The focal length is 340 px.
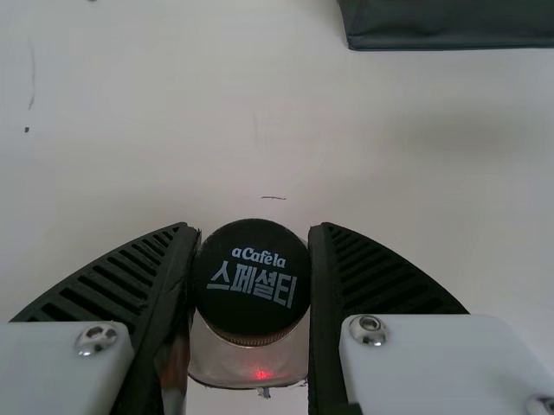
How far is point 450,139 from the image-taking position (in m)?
0.367

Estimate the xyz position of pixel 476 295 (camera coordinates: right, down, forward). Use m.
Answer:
(0.175, 0.082, 0.294)

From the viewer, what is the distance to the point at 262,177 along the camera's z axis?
0.329 metres

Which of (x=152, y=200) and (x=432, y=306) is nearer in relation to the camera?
(x=432, y=306)

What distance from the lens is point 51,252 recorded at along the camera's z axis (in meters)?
0.284

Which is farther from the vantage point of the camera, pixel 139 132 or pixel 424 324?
pixel 139 132

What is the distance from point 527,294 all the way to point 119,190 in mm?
382

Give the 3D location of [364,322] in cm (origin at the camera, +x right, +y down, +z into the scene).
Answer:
(1.8, 2.5, 7.0)

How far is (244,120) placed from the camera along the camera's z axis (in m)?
0.357

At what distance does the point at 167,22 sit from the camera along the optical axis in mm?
413

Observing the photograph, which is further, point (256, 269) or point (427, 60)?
point (427, 60)

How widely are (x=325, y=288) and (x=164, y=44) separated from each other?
39.9 cm

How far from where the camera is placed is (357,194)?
0.329 m

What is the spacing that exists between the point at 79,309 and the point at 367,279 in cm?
7.2

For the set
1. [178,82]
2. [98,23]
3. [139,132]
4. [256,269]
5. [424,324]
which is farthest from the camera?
[98,23]

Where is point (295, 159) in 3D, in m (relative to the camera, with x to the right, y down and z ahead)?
(0.019, -0.043, 0.341)

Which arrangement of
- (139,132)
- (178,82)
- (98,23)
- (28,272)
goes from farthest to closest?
(98,23) > (178,82) > (139,132) > (28,272)

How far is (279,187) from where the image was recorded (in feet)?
1.071

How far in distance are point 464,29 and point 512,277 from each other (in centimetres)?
30.6

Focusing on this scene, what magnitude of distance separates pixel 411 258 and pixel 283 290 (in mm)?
236

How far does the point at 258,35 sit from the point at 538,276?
1.293ft

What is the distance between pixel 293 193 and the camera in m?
0.325

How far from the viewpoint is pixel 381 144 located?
35.7 cm
